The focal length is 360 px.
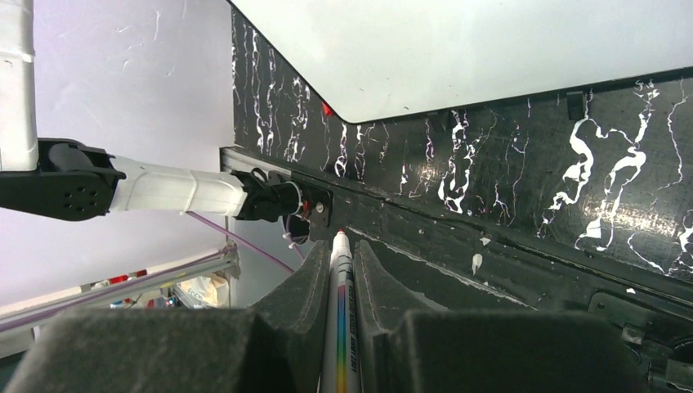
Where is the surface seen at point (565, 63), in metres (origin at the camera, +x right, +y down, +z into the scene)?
(0.196, -0.123, 0.315)

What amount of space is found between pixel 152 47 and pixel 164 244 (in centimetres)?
44.9

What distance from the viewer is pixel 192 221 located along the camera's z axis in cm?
90.4

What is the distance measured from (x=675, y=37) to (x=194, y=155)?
86.0 cm

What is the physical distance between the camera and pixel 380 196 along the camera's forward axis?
21.97 inches

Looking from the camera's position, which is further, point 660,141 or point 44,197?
point 44,197

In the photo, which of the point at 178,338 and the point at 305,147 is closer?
the point at 178,338

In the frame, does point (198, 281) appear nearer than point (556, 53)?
No

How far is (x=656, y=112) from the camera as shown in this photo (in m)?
0.31

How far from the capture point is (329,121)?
611mm

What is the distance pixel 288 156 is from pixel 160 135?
0.32 m

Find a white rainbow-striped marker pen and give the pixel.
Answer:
(339,328)

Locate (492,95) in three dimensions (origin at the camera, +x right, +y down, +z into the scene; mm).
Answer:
(159, -114, 385)

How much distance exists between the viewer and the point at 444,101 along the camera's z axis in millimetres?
416

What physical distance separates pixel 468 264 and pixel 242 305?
0.71 metres

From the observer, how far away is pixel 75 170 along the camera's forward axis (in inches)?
15.56

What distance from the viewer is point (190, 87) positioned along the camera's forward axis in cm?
80.8

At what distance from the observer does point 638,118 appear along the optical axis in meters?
0.32
